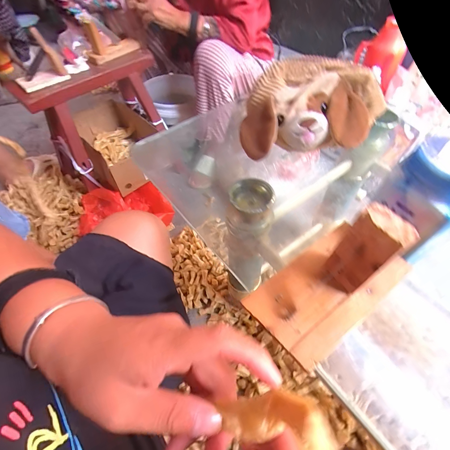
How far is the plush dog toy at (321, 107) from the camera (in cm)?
42.0
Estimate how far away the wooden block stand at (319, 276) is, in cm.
23.6
